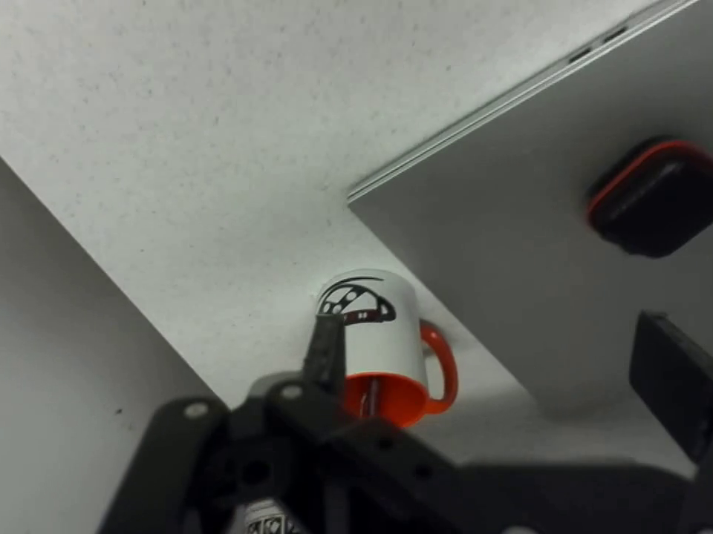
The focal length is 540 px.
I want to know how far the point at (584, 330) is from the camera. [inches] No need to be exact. 18 in
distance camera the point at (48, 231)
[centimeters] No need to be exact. 45 cm
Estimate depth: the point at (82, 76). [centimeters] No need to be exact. 31 cm
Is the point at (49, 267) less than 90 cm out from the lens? Yes
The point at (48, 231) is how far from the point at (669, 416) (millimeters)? 460 mm
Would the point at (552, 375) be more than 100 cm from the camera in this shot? No
